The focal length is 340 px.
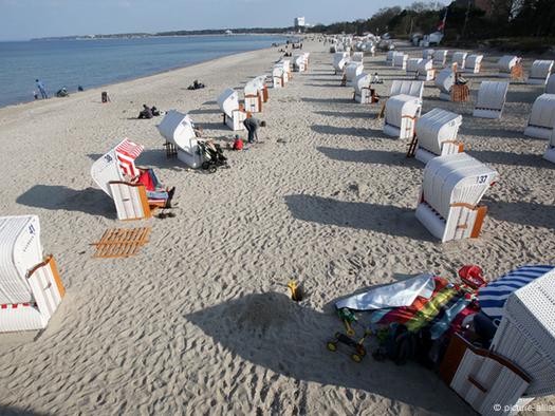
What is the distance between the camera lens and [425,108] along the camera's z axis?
70.8ft

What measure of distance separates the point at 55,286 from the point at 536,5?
7254cm

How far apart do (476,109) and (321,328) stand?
1749cm

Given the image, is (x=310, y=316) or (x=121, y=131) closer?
(x=310, y=316)

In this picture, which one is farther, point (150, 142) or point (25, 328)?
point (150, 142)

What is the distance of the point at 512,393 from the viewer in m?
4.01

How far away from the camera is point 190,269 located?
297 inches

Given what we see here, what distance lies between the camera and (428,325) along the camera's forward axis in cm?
533

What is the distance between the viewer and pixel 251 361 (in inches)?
212

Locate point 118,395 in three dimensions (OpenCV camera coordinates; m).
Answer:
(-2.34, 2.76, 4.93)

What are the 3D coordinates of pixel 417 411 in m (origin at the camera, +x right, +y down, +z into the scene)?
(1.87, 2.73, 4.61)

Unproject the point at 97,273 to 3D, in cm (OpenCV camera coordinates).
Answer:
(-403, 148, 748)

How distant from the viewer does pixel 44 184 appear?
491 inches

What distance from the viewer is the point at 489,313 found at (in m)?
4.81

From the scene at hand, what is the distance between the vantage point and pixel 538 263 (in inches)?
286

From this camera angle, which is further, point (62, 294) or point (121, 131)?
point (121, 131)

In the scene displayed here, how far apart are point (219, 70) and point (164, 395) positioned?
2053 inches

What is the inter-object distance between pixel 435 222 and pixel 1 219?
9048mm

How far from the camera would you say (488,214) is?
30.3 feet

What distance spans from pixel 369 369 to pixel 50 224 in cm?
936

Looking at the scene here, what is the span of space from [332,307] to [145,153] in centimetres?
1194

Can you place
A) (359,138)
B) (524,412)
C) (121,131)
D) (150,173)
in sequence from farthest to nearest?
(121,131)
(359,138)
(150,173)
(524,412)

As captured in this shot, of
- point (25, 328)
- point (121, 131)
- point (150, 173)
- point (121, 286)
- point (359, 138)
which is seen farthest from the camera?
point (121, 131)
